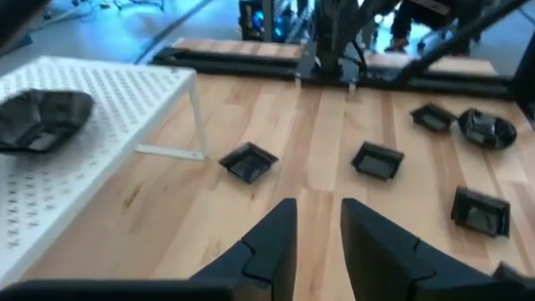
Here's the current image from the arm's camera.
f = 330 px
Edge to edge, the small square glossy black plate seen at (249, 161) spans 5 centimeters.
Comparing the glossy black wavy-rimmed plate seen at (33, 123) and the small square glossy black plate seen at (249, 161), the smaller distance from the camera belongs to the glossy black wavy-rimmed plate.
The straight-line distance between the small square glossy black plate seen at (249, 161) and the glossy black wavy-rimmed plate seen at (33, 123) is 25 centimeters.
